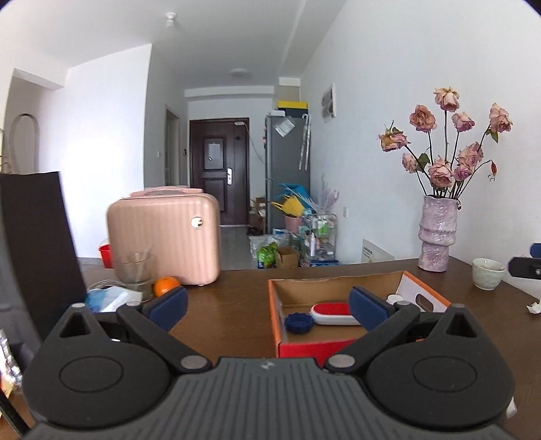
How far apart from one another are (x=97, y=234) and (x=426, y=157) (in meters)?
3.247

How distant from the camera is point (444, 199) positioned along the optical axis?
629 millimetres

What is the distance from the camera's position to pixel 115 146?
2413mm

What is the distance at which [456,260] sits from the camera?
76.1 cm

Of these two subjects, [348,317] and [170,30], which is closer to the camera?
[348,317]

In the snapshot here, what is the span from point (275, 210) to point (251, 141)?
2098mm

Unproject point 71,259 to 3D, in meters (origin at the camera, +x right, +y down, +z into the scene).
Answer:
(-0.412, 0.069, 0.407)

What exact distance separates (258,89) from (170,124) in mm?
1761

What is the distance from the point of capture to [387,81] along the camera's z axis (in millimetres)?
1197

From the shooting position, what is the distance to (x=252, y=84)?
4045mm

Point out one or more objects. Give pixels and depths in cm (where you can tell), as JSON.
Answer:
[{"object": "pink case", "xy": [166, 237], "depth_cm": 59.2}, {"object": "blue cap", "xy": [298, 323], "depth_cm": 44.5}, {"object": "white cap", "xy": [395, 298]}, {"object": "open cardboard box", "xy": [275, 315], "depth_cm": 38.8}, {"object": "glass", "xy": [135, 270]}]

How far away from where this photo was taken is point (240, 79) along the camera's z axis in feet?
12.543

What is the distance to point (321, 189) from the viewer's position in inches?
106.99

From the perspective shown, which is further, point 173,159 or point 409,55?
point 173,159

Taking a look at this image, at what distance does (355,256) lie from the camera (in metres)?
1.866

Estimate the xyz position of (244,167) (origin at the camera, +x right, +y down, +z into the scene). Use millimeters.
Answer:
(-473, -1142, 4819)

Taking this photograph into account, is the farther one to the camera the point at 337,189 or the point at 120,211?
the point at 337,189

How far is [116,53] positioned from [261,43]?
1848 mm
